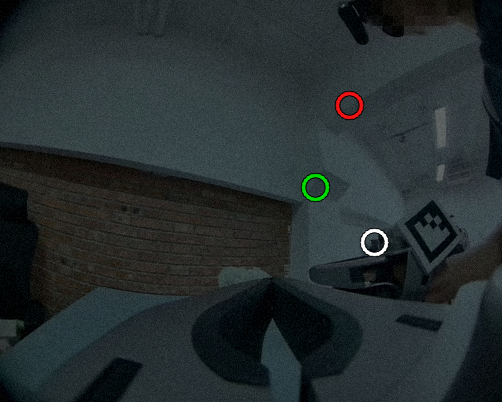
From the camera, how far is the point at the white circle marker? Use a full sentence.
The point at the white circle marker is at a depth of 1.55 m.
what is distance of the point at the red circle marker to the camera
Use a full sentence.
From where the picture was taken, the point at the red circle marker is about 0.87 m away.
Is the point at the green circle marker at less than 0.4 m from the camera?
no
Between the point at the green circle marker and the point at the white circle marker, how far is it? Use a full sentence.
The distance of the point at the white circle marker from the point at the green circle marker is about 1.61 m.
